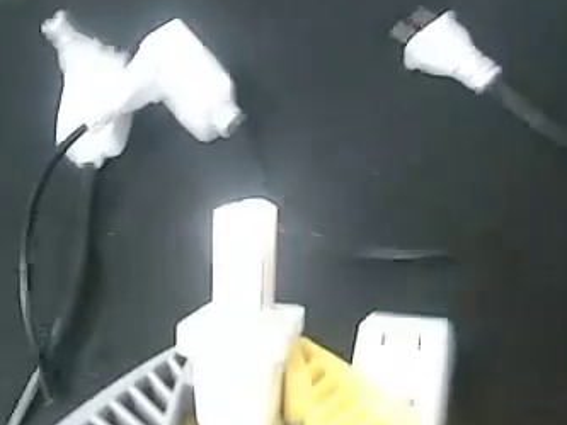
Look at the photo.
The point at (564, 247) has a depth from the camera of twenty-nine centimetres.
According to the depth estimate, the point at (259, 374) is twelve centimetres from the camera.
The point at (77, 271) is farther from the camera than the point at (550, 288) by five centimetres.
